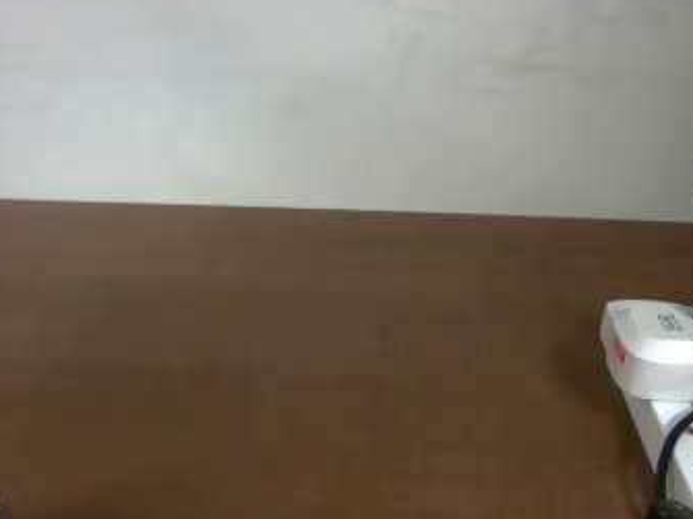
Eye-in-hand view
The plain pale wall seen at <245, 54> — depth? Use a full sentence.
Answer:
In camera coordinates, the plain pale wall seen at <245, 54> has a depth of 0.571 m.
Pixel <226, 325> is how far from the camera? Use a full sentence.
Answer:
From the viewpoint of this photo, pixel <226, 325> is 0.452 m away.
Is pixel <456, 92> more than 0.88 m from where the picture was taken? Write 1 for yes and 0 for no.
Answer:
0
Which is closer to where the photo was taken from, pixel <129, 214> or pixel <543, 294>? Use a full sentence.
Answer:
Of pixel <129, 214> and pixel <543, 294>, the camera is closer to pixel <543, 294>.
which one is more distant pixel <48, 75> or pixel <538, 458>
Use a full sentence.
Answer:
In terms of distance to the camera, between pixel <48, 75> and pixel <538, 458> the larger belongs to pixel <48, 75>.
